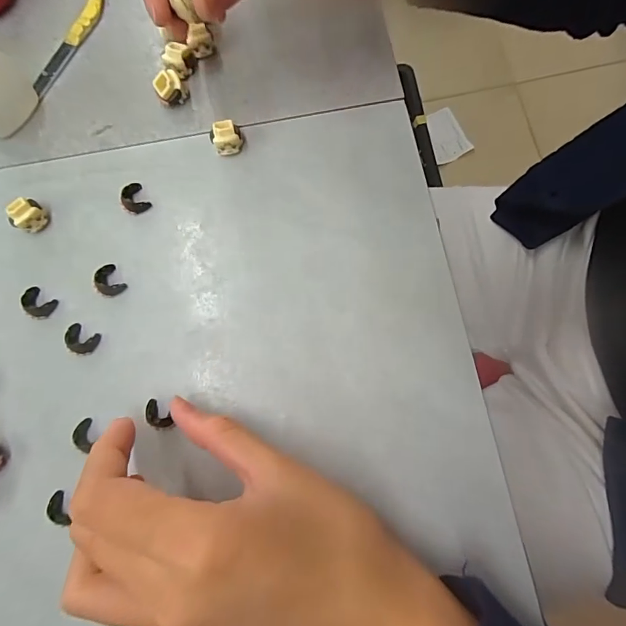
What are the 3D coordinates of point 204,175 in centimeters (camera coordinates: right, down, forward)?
(-5.9, -7.5, 22.5)

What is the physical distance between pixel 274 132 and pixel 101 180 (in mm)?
99

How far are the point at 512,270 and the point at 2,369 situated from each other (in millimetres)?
395

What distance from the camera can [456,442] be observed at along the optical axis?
19.8 centimetres

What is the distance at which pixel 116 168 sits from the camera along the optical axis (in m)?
0.226

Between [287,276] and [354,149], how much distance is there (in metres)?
0.083

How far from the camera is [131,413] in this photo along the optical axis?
0.658 feet

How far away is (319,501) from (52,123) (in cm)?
24.3

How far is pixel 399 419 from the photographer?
0.201 m

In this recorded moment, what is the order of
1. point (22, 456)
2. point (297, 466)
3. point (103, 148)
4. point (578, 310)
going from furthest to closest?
1. point (578, 310)
2. point (103, 148)
3. point (22, 456)
4. point (297, 466)

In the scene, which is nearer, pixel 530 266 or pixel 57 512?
pixel 57 512

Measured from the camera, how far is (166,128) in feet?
0.756

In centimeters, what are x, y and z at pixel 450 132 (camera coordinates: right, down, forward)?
(35.3, -46.3, 104.8)

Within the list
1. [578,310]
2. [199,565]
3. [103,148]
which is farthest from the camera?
[578,310]

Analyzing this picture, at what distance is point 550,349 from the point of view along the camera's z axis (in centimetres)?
36.0

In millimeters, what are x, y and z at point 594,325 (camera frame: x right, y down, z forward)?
(234, 11, 340)

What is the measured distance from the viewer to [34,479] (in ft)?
0.636

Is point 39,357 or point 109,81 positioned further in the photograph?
point 109,81

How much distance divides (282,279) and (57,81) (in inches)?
6.89

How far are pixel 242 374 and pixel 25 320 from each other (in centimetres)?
11.5

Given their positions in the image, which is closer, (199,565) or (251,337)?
(199,565)

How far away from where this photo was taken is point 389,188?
224mm

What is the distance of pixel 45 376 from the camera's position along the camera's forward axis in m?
0.203
